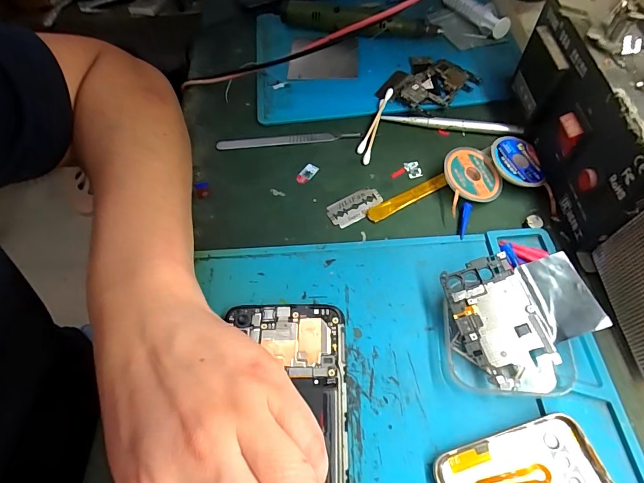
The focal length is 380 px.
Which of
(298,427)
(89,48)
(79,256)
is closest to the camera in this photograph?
(298,427)

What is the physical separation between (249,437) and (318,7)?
0.369 meters

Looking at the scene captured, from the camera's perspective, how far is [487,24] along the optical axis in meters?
0.353

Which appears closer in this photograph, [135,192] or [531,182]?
[135,192]

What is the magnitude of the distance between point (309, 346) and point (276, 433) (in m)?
0.071

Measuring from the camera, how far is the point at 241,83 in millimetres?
332

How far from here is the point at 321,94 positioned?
33.4 cm

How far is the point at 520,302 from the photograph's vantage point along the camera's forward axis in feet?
0.692

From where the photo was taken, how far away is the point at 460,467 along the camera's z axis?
187 millimetres

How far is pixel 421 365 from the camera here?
0.215 metres

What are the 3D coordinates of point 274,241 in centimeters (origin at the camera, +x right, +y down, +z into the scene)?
(-3.3, 0.0, 26.3)

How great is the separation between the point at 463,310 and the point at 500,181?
113mm

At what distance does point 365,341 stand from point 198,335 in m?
0.098

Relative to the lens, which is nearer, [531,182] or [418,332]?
[418,332]

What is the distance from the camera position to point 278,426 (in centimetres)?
15.2

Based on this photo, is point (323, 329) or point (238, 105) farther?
point (238, 105)

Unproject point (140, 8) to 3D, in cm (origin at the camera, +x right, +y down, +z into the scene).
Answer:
(-41.5, -53.2, 85.9)

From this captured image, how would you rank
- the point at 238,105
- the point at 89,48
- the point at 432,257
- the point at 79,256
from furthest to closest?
the point at 79,256, the point at 238,105, the point at 89,48, the point at 432,257

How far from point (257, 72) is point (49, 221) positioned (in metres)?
1.262

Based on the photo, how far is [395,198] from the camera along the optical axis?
0.276 meters

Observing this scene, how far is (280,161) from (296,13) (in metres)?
0.175

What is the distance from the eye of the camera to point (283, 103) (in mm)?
330

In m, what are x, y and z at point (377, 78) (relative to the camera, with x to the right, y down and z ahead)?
(0.050, -0.149, 0.343)
